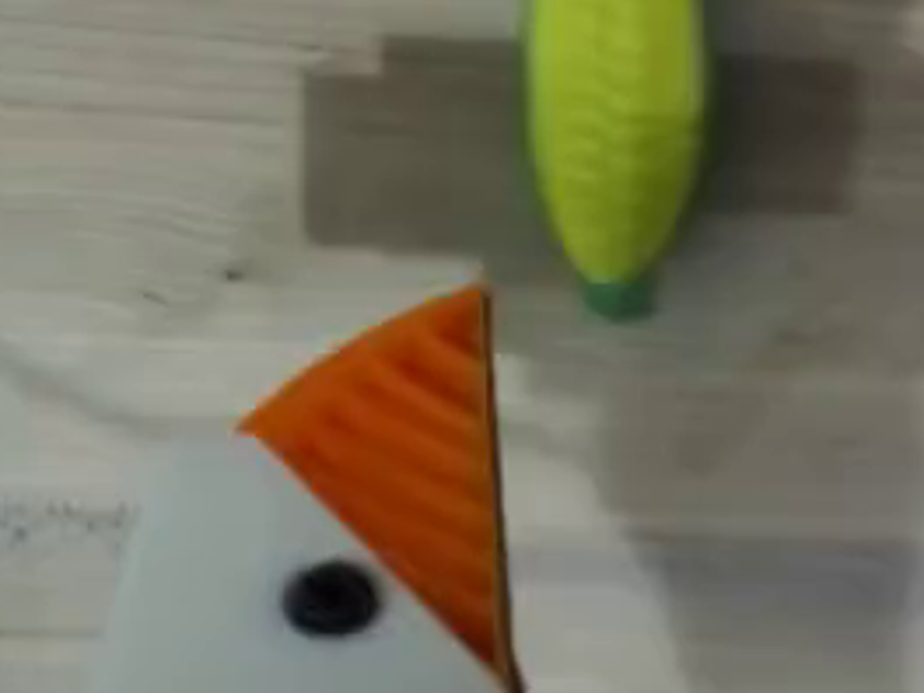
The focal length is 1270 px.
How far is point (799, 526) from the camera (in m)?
0.308
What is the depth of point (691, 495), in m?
0.305
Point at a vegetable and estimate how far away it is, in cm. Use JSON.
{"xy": [614, 47], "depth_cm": 22.9}
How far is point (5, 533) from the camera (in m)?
0.316
